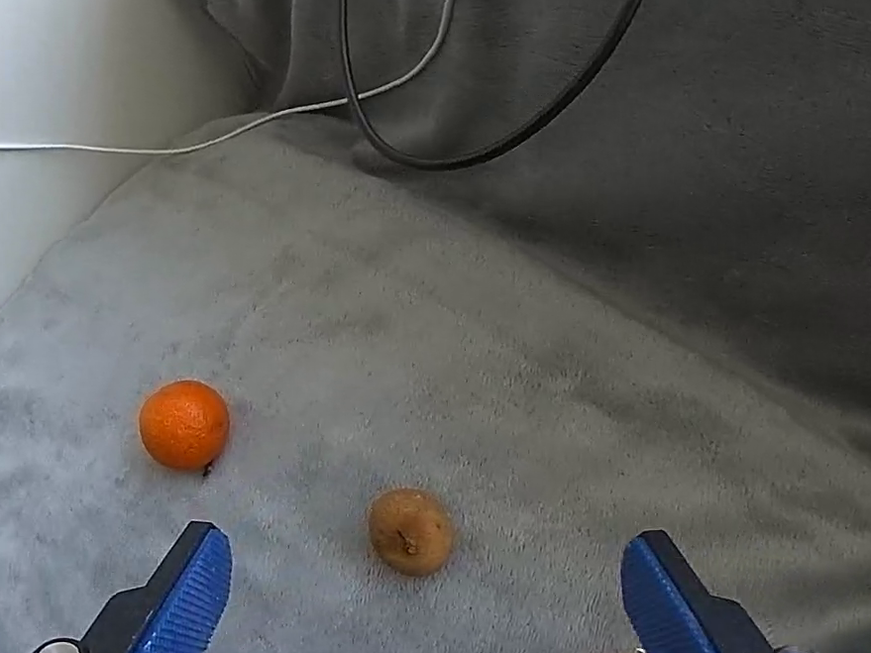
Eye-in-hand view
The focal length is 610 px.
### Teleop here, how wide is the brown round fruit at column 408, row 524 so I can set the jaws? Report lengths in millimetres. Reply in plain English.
To grasp the brown round fruit at column 408, row 524, the gripper must open about 27 millimeters.

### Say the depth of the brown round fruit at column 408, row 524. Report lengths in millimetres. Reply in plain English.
Looking through the camera, the brown round fruit at column 408, row 524 is about 186 millimeters away.

